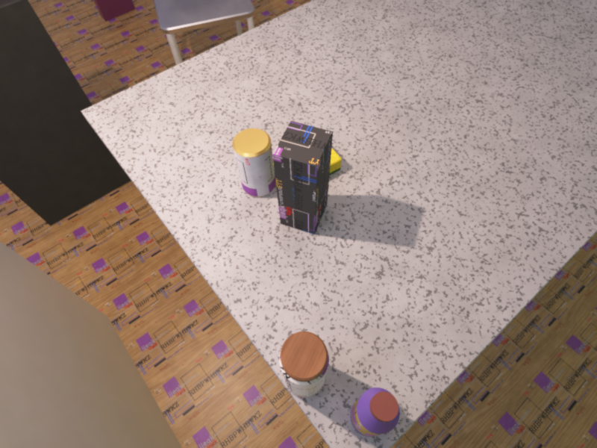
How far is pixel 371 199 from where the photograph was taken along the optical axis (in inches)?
28.73

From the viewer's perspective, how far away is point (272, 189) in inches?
29.09

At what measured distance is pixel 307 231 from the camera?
27.19 inches

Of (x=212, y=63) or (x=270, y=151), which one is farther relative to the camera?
(x=212, y=63)

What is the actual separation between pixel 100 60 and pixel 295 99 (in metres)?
2.017

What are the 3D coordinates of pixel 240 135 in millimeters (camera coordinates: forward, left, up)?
(656, 99, 152)

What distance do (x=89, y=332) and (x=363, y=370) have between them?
946 millimetres

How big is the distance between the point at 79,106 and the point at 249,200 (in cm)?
109.0

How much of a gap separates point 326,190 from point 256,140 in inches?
5.80

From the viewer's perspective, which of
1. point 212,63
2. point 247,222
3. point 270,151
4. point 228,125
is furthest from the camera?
point 212,63

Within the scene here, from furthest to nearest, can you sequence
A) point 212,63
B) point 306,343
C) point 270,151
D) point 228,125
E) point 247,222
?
point 212,63 > point 228,125 > point 247,222 > point 270,151 > point 306,343

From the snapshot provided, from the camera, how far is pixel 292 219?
0.674 metres

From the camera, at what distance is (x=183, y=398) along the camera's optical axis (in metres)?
1.344

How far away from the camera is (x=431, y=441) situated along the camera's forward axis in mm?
1262

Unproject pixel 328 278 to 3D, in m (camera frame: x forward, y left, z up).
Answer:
(0.648, -0.051, -0.093)

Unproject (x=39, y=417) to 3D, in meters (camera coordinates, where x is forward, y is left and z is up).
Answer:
(0.628, 0.426, -0.317)

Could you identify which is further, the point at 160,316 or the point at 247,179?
the point at 160,316

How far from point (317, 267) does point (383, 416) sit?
0.927ft

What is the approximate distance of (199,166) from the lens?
0.779 metres

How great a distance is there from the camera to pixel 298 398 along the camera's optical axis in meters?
0.553

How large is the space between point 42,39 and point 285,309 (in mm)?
1231

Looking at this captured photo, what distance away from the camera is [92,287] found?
1.565 m

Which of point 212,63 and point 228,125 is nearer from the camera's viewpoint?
point 228,125
